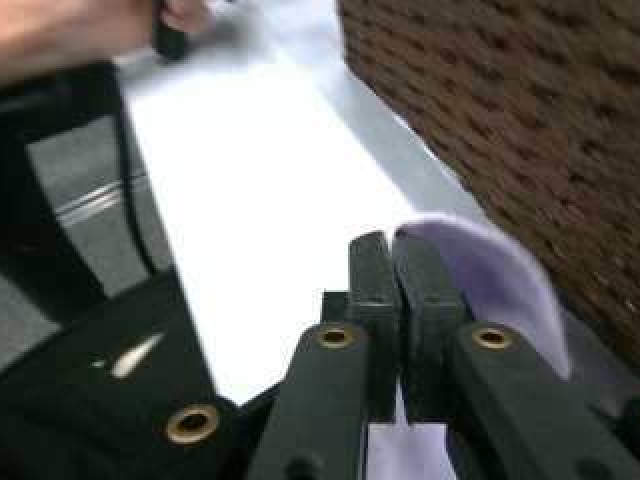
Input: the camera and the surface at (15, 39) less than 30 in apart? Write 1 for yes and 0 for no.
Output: 1
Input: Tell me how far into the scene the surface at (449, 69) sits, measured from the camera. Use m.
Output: Roughly 0.170 m from the viewpoint.
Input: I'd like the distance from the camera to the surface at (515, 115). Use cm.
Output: The camera is 14.3 cm from the surface at (515, 115).
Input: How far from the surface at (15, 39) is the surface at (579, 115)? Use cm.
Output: They're about 32.7 cm apart.
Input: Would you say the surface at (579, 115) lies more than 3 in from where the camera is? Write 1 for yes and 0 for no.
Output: 1
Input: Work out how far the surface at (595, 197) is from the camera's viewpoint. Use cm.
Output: It's 12.3 cm away.
